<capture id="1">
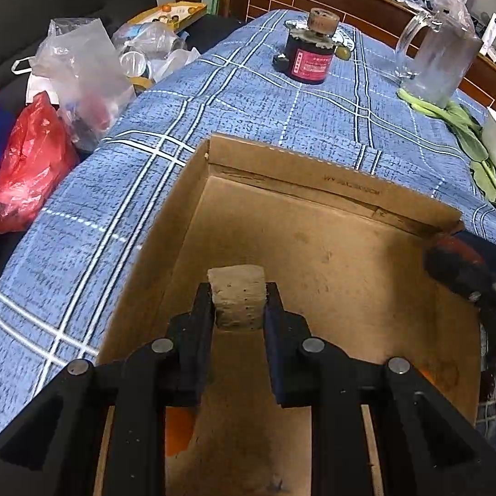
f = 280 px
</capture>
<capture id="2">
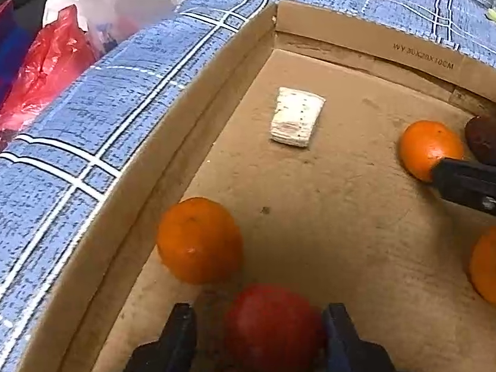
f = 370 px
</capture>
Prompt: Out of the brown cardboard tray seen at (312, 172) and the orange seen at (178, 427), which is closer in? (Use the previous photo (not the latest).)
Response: the orange

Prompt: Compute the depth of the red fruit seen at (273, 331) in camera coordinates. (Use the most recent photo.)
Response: 10.8 cm

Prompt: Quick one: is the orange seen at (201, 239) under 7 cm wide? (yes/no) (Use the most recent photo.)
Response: yes

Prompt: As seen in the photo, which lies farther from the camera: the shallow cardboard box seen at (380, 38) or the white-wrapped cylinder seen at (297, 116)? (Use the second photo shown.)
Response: the shallow cardboard box

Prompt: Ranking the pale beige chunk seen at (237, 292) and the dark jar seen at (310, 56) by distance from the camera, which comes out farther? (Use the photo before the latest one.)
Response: the dark jar

